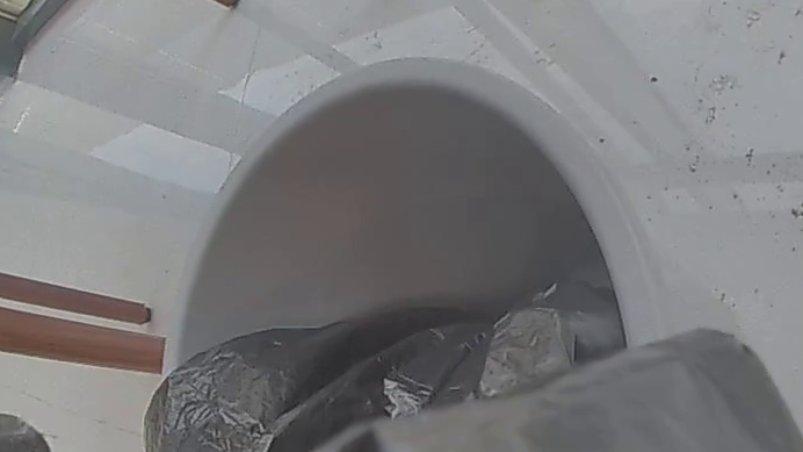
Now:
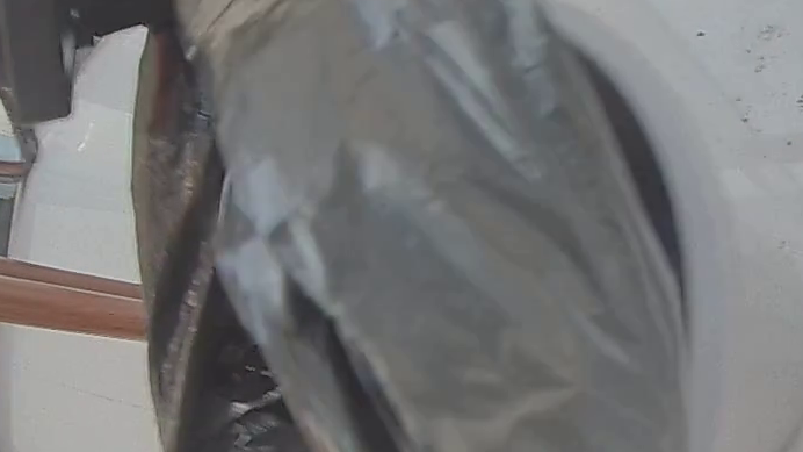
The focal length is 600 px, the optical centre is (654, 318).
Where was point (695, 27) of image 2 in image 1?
[649, 70]
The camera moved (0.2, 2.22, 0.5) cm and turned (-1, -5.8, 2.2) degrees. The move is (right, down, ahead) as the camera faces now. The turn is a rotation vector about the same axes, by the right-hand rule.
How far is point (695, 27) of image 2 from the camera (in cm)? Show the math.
Match in image 1: (649, 70)
Lens distortion: too large to triangulate
Depth ≈ 40.4 cm
